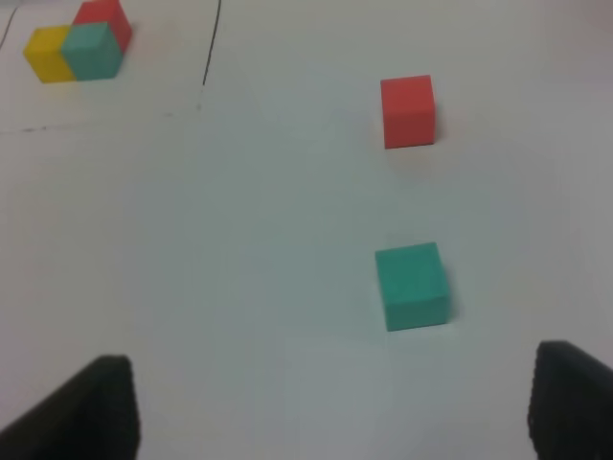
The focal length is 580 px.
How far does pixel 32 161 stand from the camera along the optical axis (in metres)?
0.545

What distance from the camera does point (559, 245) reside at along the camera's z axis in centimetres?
40.7

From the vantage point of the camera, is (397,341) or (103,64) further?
(103,64)

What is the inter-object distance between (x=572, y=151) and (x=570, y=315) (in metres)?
0.147

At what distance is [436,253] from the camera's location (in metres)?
0.377

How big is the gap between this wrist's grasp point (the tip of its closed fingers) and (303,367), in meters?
0.267

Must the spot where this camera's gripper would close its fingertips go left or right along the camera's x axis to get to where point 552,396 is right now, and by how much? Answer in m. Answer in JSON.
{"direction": "right", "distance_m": 0.045}

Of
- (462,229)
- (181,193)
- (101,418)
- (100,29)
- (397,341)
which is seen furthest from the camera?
(100,29)

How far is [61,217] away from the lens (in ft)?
1.628

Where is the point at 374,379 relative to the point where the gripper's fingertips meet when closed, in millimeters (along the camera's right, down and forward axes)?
(40, 62, 248)

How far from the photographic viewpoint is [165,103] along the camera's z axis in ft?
1.868

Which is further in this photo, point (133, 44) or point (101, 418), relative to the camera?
point (133, 44)

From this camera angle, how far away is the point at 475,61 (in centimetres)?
53.8

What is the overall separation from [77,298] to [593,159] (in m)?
0.409

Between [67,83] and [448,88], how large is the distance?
39.0 cm

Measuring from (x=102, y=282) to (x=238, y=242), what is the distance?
0.358 feet

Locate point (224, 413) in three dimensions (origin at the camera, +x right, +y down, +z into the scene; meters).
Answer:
(-0.051, 0.114, 0.369)

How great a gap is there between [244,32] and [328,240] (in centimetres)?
29.8

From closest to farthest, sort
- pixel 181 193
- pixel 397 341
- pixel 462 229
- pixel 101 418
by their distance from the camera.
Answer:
pixel 101 418 → pixel 397 341 → pixel 462 229 → pixel 181 193

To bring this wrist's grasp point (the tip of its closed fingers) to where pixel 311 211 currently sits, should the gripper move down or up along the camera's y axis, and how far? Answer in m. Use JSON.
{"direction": "up", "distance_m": 0.048}

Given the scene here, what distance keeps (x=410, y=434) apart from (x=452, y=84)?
31.8cm

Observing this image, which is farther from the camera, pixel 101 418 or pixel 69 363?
pixel 69 363

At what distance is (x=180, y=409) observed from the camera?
14.77 inches

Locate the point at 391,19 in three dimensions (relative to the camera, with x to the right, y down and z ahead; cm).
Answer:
(8.9, -21.9, 59.6)

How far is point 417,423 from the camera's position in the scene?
0.348 m

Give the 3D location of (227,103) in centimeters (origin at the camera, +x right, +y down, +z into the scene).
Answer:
(-7.3, -12.4, 55.5)

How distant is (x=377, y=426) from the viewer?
1.148 ft
